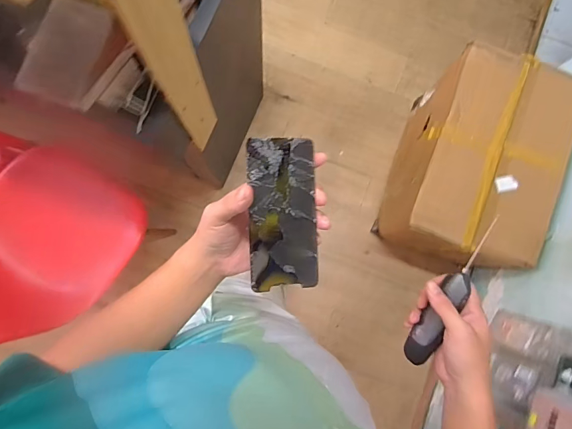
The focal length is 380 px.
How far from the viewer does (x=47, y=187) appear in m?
1.136

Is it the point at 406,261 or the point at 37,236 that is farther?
the point at 406,261

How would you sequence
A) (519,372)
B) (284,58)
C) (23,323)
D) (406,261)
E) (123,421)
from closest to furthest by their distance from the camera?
(123,421)
(519,372)
(23,323)
(406,261)
(284,58)

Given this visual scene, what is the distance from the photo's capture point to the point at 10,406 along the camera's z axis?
0.208m

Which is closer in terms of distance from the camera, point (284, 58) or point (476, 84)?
point (476, 84)

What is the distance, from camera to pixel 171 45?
603mm

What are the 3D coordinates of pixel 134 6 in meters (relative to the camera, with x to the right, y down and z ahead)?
(-0.186, -0.255, 0.466)

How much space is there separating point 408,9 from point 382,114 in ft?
1.497

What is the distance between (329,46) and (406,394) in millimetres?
1461

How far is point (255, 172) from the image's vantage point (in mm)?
367

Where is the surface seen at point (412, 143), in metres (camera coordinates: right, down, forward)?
(0.452, -0.252, 1.362)

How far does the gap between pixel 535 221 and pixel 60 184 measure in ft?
4.655

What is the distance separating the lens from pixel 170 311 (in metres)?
0.433

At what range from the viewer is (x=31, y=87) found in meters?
0.638

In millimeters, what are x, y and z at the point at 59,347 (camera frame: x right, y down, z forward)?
(-237, 139, 395)

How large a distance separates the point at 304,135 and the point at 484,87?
2.148 ft

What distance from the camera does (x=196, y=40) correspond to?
728 mm

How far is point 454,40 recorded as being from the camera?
5.067 feet

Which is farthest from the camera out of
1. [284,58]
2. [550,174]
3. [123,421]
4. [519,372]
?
[284,58]

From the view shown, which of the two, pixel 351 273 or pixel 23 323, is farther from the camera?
pixel 351 273

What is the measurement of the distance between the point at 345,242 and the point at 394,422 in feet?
2.332

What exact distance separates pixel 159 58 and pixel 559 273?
113.9 cm

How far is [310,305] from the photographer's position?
152.4 cm
